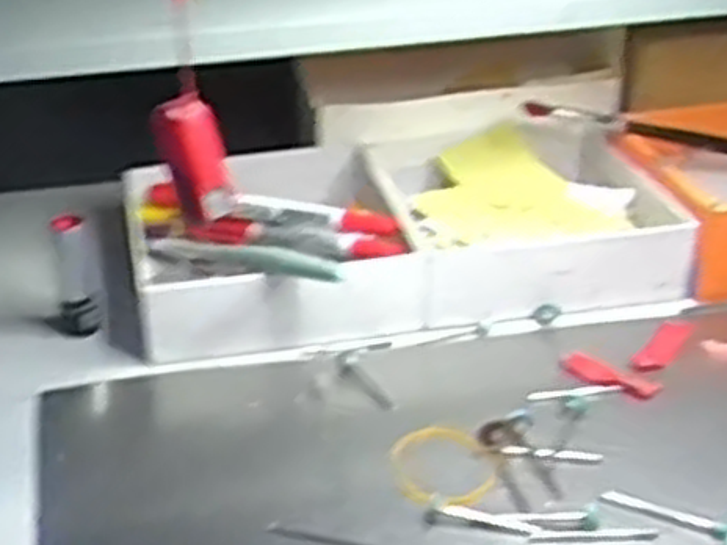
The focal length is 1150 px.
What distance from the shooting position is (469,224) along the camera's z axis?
0.583m

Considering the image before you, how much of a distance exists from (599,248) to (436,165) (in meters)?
0.117

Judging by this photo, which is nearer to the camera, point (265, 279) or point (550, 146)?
point (265, 279)

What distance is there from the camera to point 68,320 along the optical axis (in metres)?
0.539

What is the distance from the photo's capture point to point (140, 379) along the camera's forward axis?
1.684 feet

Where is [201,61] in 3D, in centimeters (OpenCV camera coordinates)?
(-7.3, -9.5, 51.0)

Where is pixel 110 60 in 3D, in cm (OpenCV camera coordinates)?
(-11.3, -9.5, 50.6)

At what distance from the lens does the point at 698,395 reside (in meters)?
0.501

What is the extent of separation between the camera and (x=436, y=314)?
1.777 ft

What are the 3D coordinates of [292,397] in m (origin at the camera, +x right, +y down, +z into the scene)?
(-0.031, 0.054, 0.500)

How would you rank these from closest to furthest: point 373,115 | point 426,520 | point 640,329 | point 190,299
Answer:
point 426,520, point 190,299, point 640,329, point 373,115

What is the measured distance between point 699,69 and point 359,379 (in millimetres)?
300

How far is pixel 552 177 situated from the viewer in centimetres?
61.6

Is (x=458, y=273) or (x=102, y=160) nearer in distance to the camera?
(x=458, y=273)

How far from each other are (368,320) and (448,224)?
0.078 metres

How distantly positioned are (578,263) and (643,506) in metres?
0.143

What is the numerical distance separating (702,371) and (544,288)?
0.078 m

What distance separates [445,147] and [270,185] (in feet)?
0.328

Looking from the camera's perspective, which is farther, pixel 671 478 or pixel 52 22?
pixel 52 22

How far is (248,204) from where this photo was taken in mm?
581

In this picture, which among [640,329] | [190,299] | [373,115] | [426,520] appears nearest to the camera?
[426,520]

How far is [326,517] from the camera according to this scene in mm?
424

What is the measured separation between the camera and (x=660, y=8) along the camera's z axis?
0.544 m
